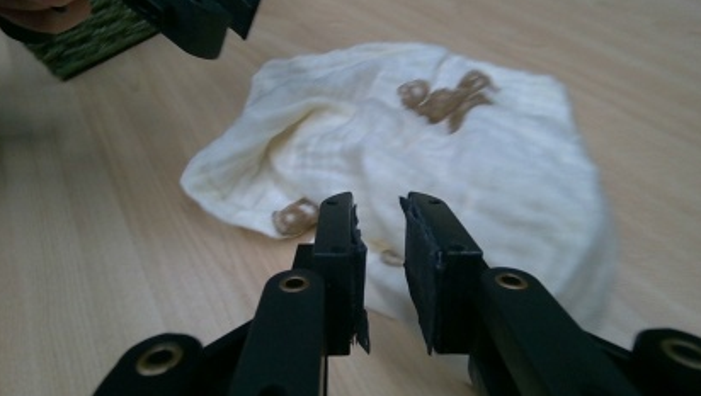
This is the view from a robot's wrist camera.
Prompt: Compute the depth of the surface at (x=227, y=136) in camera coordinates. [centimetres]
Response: 19.9 cm

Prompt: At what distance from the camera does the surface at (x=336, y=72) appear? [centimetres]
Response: 23.5 cm

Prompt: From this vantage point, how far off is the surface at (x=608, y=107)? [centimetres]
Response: 20.2 cm

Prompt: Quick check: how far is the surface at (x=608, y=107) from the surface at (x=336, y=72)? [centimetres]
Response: 15.7 cm

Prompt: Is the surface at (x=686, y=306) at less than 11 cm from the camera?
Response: no

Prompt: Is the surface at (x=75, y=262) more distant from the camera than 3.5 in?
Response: yes

